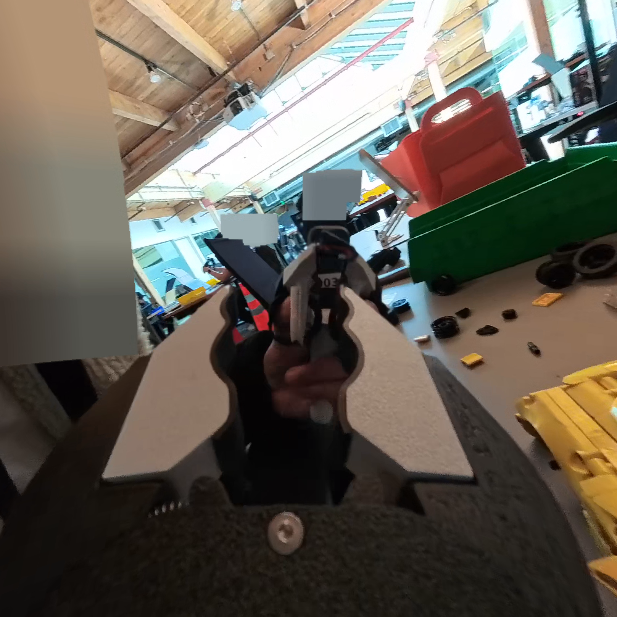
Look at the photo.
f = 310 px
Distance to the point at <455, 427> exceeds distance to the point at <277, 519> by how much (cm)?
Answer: 2.2 cm.
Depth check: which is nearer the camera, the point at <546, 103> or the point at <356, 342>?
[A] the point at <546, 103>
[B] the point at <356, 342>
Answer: [B]
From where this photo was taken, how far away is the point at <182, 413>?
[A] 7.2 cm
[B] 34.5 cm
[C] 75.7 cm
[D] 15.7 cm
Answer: [A]
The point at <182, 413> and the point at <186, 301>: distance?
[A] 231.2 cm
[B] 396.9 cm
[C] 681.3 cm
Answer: [B]
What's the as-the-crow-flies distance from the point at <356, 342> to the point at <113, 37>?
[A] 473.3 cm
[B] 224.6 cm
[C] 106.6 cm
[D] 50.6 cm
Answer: [A]
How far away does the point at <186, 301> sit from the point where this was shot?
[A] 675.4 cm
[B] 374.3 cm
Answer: [B]
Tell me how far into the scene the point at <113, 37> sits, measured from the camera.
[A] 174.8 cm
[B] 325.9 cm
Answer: [B]
